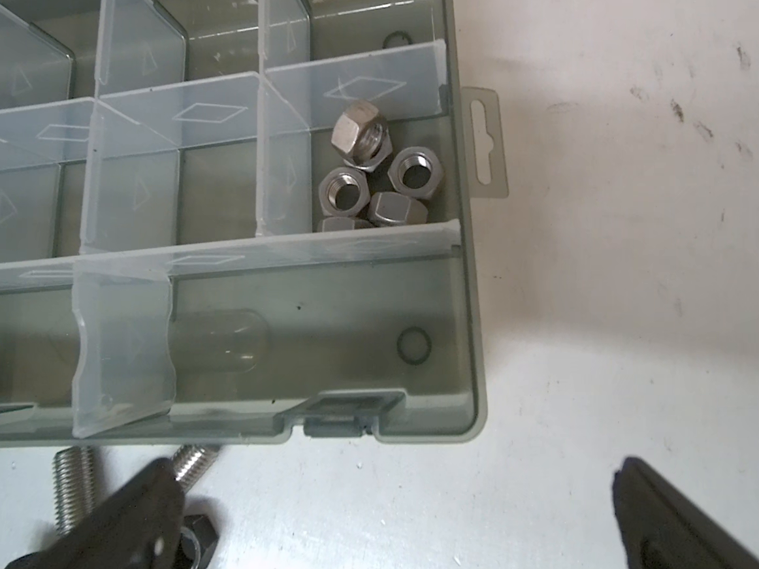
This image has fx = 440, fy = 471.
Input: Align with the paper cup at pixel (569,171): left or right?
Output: I can't answer that: there isn't a paper cup in the photo.
